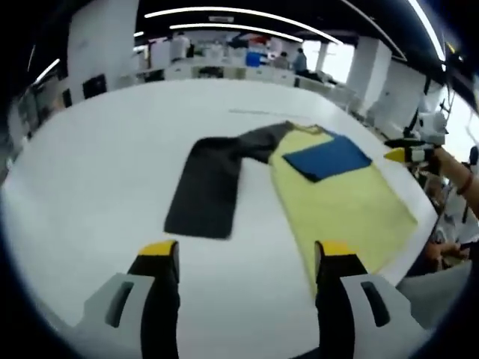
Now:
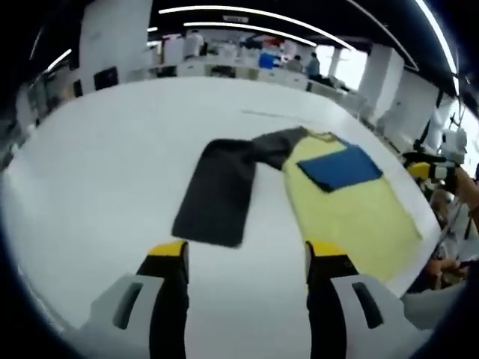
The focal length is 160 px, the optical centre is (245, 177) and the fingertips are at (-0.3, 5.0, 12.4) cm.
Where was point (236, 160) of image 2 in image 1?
[223, 157]
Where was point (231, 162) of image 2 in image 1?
[218, 160]
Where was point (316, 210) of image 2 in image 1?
[304, 201]
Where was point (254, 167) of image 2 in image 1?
[241, 162]
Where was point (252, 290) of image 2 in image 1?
[244, 281]
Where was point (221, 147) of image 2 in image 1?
[209, 146]
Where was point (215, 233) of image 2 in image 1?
[205, 227]
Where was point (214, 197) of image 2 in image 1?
[203, 193]
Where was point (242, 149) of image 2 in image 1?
[228, 147]
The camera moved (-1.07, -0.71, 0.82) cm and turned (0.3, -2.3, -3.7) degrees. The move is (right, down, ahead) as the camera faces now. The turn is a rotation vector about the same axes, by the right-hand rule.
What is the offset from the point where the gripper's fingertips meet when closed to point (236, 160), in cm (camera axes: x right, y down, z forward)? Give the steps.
Same point in image 1: (223, 157)
Lens distortion: small
Without the rotation = (223, 157) rotated by (-0.3, 2.3, 3.7) degrees = (231, 157)
Shift in x = 231 − 236 = -5 px, too small to triangulate
Depth ≈ 26.8 cm
Right of the camera = (x − centre x) × depth / focal length = (236 − 245) × 26.8 / 160 = -1.5 cm
Down from the camera = (y − centre y) × depth / focal length = (160 − 177) × 26.8 / 160 = -2.8 cm
Offset = (right, down, depth) − fingertips = (-1.5, -2.8, 26.8) − (-0.3, 5.0, 12.4) = (-1.2, -7.8, 14.4) cm
If I closed now, would that point be between the fingertips? no
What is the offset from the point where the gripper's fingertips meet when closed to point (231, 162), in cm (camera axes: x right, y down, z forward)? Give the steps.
Same point in image 1: (218, 160)
Lens distortion: small
Without the rotation = (218, 160) rotated by (-0.3, 2.3, 3.7) degrees = (226, 159)
Shift in x = 226 − 231 = -5 px, too small to triangulate
Depth ≈ 26.6 cm
Right of the camera = (x − centre x) × depth / focal length = (231 − 245) × 26.6 / 160 = -2.3 cm
Down from the camera = (y − centre y) × depth / focal length = (162 − 177) × 26.6 / 160 = -2.5 cm
Offset = (right, down, depth) − fingertips = (-2.3, -2.5, 26.6) − (-0.3, 5.0, 12.4) = (-2.0, -7.5, 14.2) cm
If I closed now, would that point be between the fingertips? no
